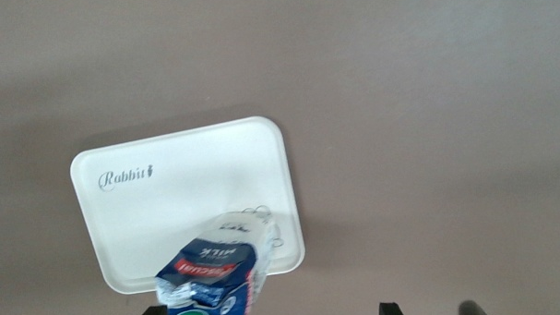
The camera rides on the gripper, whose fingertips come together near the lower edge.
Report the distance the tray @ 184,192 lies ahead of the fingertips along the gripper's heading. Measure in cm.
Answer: The tray @ 184,192: 32.9 cm.
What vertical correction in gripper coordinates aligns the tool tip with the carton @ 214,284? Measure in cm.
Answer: Move 4.5 cm down.
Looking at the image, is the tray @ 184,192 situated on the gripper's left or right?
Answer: Pretty sure it's left.
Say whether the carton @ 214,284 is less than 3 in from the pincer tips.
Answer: No.
